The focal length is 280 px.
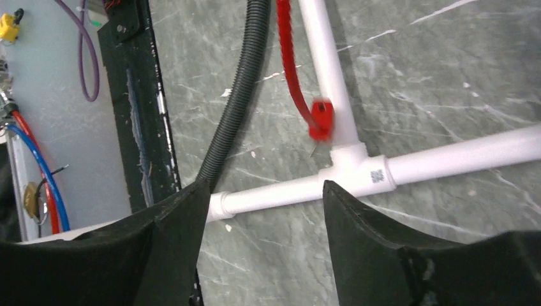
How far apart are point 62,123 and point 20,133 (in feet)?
0.46

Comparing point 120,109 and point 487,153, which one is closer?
point 487,153

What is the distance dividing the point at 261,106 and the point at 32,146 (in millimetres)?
553

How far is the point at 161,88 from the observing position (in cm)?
41.8

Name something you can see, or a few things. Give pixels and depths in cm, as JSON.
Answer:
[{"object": "pipe tee", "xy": [357, 168], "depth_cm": 25.3}]

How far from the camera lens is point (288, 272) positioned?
32.9 centimetres

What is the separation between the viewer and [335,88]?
26.6 cm

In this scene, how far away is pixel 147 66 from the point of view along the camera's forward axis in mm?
428

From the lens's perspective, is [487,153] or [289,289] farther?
[289,289]

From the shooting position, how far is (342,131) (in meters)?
0.26

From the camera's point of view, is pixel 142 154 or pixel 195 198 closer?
pixel 195 198

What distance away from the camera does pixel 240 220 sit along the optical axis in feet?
1.18

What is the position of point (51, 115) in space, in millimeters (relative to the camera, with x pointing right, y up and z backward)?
(-472, 77, -577)

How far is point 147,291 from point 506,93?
282mm

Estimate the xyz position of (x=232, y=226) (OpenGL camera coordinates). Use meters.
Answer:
(-0.057, -0.099, -0.365)

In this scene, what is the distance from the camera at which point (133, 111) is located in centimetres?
44.3

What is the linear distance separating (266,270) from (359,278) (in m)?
0.28

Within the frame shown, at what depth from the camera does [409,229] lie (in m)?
0.08
